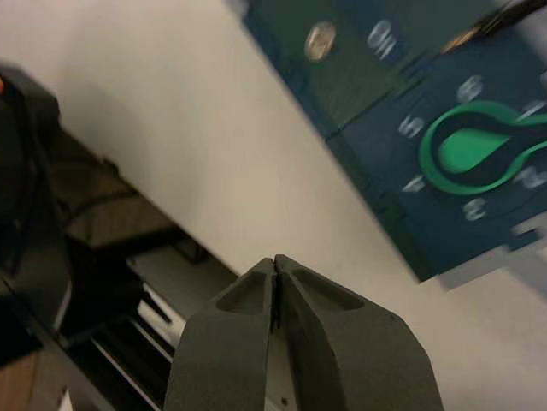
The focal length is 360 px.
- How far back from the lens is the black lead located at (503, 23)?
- 18.2 cm
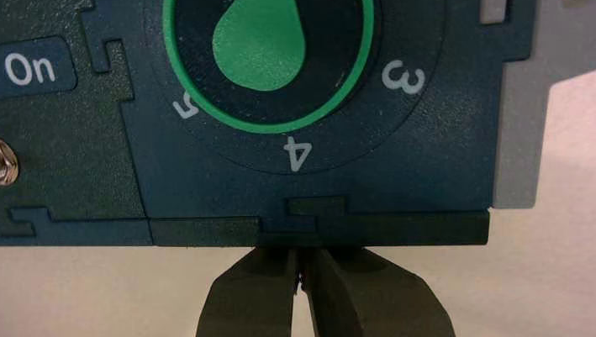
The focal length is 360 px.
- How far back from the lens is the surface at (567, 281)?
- 19.2 cm
